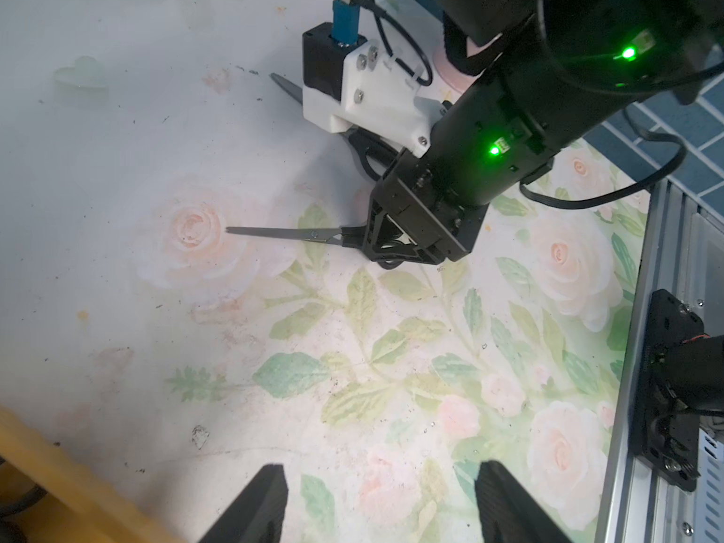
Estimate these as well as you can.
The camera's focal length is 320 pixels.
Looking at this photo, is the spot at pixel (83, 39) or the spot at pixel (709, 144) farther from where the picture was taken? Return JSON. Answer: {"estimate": "spot at pixel (709, 144)"}
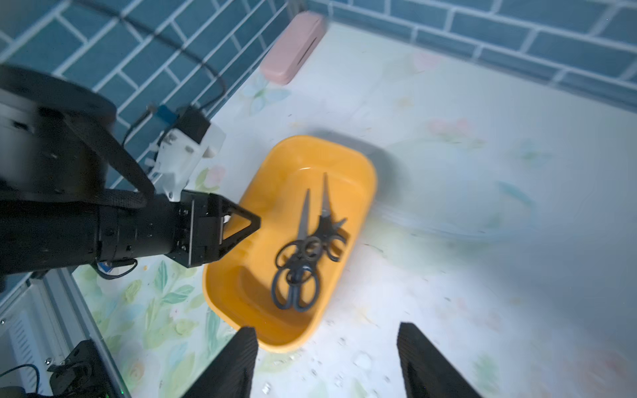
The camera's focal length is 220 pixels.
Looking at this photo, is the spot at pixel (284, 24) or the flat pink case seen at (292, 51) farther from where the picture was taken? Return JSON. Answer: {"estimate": "spot at pixel (284, 24)"}
